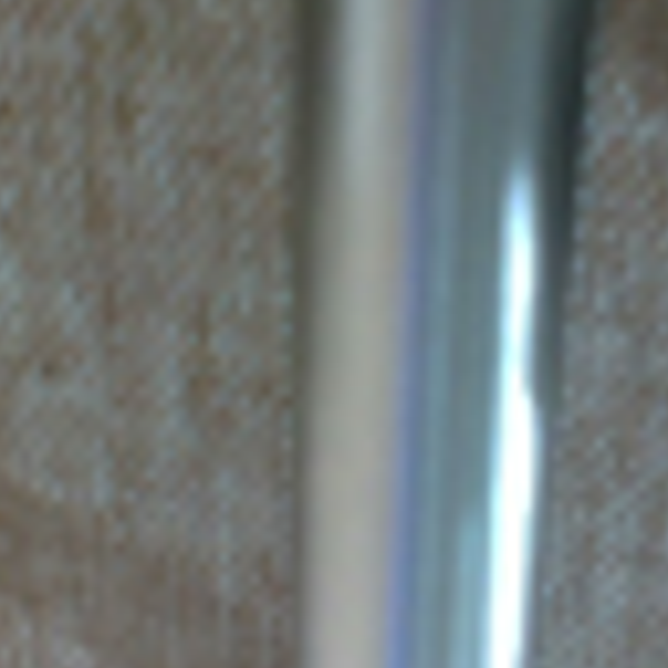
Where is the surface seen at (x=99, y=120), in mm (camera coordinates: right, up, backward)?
(-16, 11, -86)

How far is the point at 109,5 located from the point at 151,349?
20mm

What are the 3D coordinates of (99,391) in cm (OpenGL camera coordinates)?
(-1.7, -0.3, -9.5)

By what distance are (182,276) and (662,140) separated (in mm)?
33

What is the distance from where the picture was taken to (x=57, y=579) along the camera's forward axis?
0.103 m

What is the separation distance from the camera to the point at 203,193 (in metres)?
0.087

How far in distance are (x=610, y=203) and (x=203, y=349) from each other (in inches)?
1.15

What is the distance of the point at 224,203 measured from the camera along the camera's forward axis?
0.087 m

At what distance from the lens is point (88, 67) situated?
0.277 ft

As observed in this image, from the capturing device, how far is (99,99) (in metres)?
0.085

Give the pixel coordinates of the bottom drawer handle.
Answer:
(433, 339)

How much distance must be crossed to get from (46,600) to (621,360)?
48 millimetres

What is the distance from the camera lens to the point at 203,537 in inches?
3.91

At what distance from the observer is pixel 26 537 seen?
0.335ft

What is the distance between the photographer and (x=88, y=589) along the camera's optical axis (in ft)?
0.339
